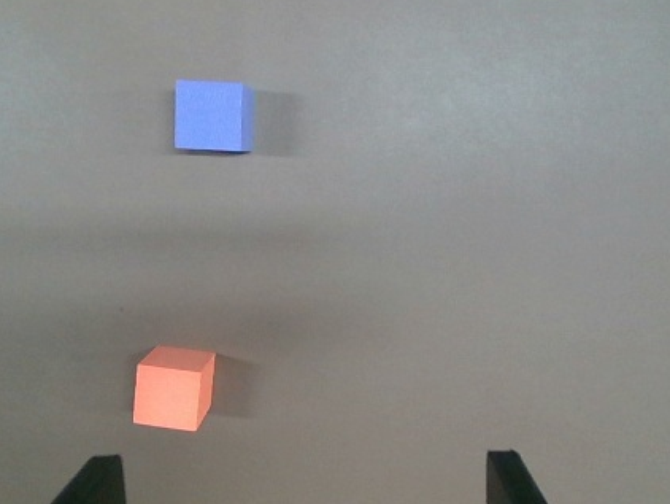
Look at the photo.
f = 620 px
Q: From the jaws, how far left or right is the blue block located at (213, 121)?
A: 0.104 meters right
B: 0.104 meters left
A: B
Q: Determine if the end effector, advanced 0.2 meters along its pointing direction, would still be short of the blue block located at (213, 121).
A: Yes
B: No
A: A
